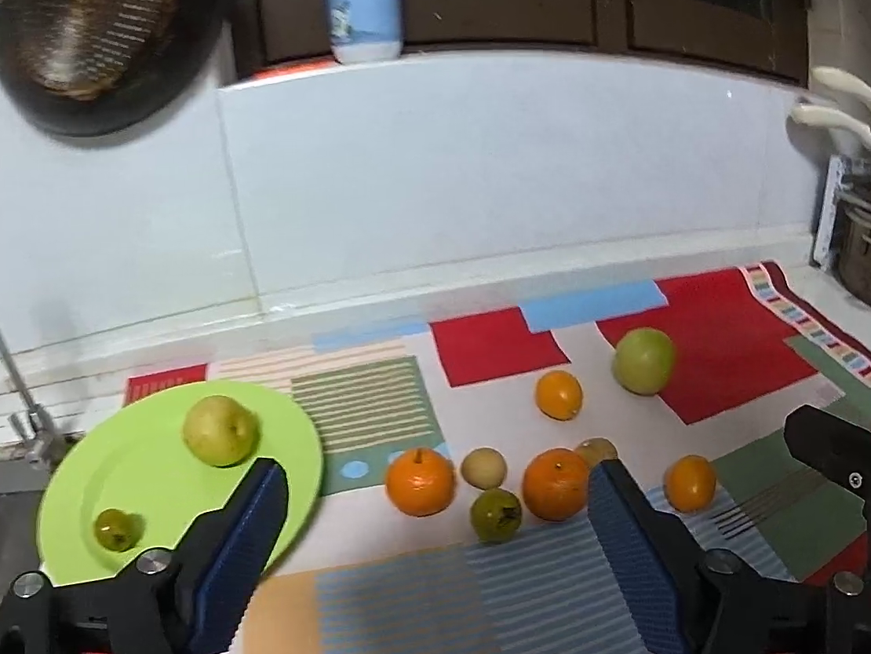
Judged by actual dimensions rather than image size, the smaller of the big green apple and the small green fruit at x=497, y=515 is the small green fruit.
The yellow-green pear at x=220, y=429 is offset from the green plate at x=129, y=480, in the camera's directions, by 8.4 centimeters to the right, 4.5 centimeters up and 0.2 centimeters back.
compared to the big green apple, the yellow-green pear is more to the left in this shot.
